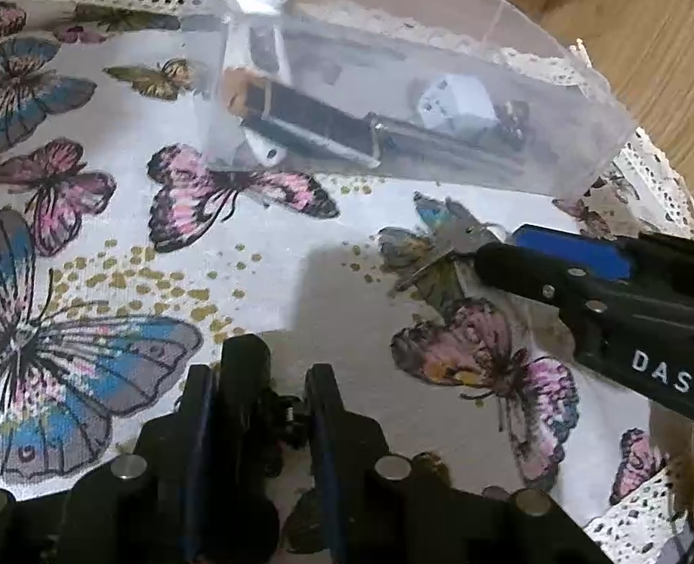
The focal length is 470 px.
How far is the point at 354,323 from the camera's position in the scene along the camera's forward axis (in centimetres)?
16.4

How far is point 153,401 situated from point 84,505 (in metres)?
0.06

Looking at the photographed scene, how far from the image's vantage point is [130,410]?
115mm

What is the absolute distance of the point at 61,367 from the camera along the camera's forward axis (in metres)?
0.11

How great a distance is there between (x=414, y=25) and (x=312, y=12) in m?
0.10

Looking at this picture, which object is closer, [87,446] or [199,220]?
[87,446]

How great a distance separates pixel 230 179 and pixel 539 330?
15.1 cm

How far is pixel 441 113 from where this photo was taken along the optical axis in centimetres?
19.5

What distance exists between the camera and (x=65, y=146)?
6.11 inches

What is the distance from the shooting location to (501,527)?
0.07 meters

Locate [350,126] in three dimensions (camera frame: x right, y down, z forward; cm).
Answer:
(0.3, -6.5, 18.7)

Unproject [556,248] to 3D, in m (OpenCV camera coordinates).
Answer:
(0.095, -0.014, 0.194)

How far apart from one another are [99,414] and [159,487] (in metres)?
0.05

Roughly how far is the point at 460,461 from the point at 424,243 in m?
0.10

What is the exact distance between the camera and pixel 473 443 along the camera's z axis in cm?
15.2

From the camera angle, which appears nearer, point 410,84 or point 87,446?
point 87,446

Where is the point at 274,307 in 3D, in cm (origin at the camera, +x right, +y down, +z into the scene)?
(-2.4, 0.9, 15.6)

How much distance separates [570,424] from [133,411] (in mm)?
166

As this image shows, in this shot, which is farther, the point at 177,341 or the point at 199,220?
the point at 199,220

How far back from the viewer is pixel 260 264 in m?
0.16

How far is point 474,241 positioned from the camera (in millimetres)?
220

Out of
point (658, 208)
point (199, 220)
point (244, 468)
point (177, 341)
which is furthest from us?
point (658, 208)

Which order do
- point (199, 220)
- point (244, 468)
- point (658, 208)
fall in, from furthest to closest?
point (658, 208), point (199, 220), point (244, 468)
